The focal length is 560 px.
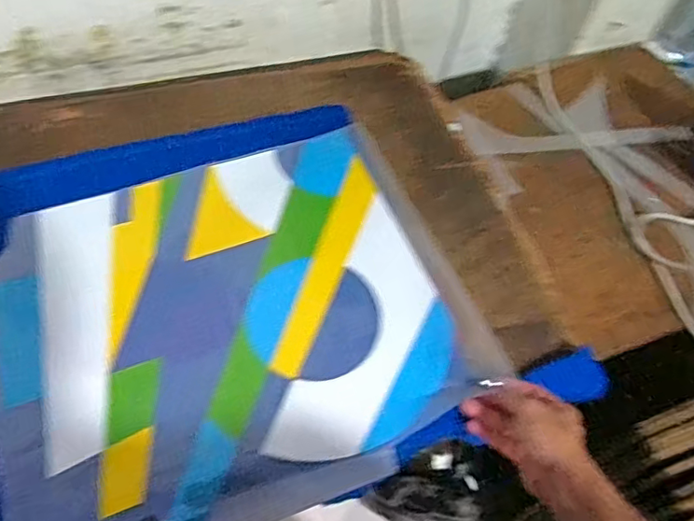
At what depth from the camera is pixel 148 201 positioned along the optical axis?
2.457 feet

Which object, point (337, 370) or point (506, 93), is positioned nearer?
point (337, 370)

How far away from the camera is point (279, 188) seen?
0.774 m

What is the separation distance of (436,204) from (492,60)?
530 mm

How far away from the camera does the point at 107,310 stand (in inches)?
26.17

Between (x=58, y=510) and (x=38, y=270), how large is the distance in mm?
275

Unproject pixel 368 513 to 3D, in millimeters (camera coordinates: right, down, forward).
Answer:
(49, 581, 1326)

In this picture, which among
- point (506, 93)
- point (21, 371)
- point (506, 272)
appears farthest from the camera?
point (506, 93)

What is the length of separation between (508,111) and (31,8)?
2.440ft

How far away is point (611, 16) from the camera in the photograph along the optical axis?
0.995 meters

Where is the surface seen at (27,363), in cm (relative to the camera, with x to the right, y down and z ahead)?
(-35.5, 11.3, 61.4)

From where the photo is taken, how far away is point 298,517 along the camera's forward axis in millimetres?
1317

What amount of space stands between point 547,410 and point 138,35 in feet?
2.577

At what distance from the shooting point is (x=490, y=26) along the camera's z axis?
3.586 ft

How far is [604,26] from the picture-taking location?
0.986 metres

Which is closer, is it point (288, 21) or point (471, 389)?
point (471, 389)

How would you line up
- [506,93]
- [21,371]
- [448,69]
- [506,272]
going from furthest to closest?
[448,69], [506,93], [506,272], [21,371]

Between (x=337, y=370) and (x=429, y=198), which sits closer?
(x=337, y=370)

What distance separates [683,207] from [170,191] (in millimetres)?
724

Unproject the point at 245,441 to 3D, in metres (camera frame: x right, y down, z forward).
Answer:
(-0.109, 0.191, 0.603)

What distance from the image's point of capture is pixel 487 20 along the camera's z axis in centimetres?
107.3

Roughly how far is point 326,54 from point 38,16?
477 millimetres

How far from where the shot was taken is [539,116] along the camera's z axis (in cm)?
88.3
